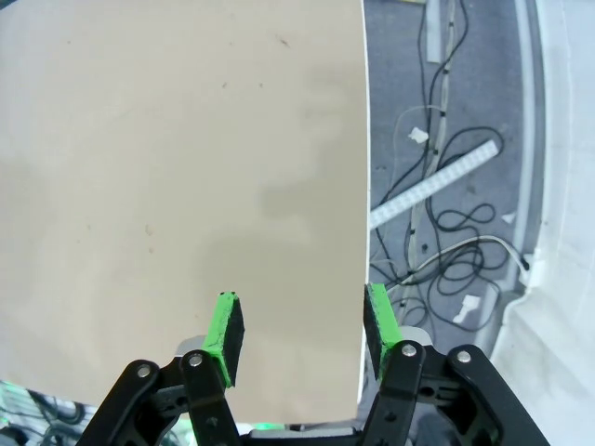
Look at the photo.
(1) Given the surface at (142, 128) and the surface at (105, 297), return the one farther from the camera.
Solution: The surface at (105, 297).
(2) Camera-to-surface at (360, 250) range?
Solution: Approximately 311 mm.
(3) Compare the surface at (137, 291) with the surface at (213, 163): which one is closer to the camera?
Solution: The surface at (213, 163).
(4) Please compute the straight-line distance between the surface at (105, 297) and the surface at (137, 291).
Solution: Approximately 50 mm.
(5) is the camera less than 200 mm away from the surface at (337, 88)
Reply YES or NO.
Solution: NO.
(6) How far away does the surface at (274, 210) sit from the point where this was shot?
Solution: Approximately 300 mm.
(7) What's the length of the vector from the surface at (213, 163) to the surface at (337, 88)?
Solution: Approximately 129 mm.
